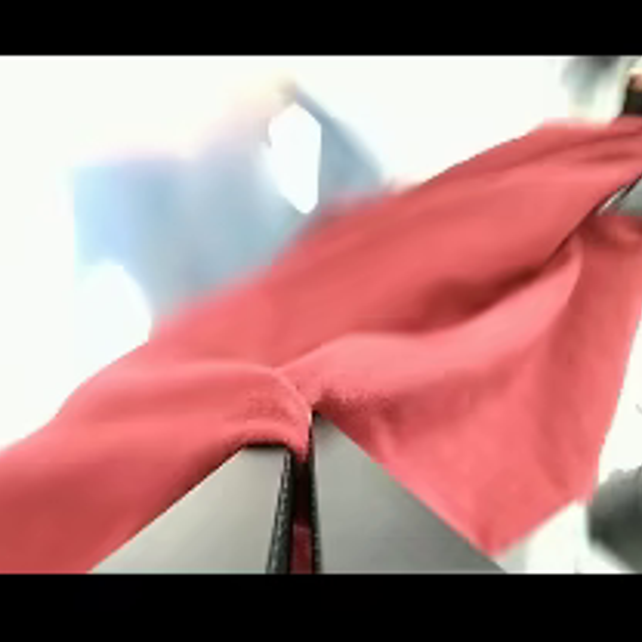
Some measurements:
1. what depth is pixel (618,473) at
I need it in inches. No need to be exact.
30 inches.
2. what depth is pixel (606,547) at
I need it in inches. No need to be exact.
28 inches.
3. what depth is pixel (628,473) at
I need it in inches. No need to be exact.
29 inches.
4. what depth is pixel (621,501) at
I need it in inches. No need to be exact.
28 inches.
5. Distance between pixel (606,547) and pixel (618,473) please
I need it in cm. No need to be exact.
9 centimeters.
